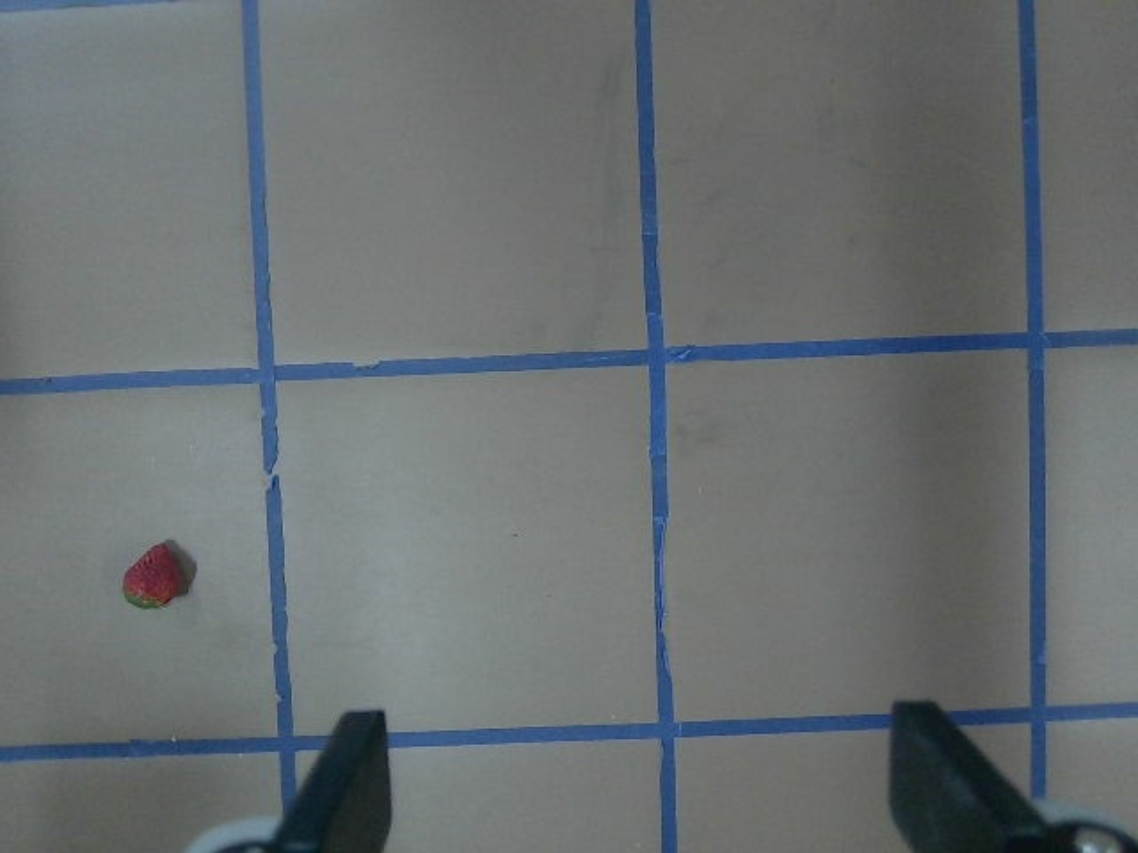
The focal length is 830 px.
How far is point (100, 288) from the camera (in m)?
0.515
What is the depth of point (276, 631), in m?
0.526
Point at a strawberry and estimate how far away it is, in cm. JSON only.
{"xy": [155, 578], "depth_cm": 50.0}
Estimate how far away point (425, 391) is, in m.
0.518
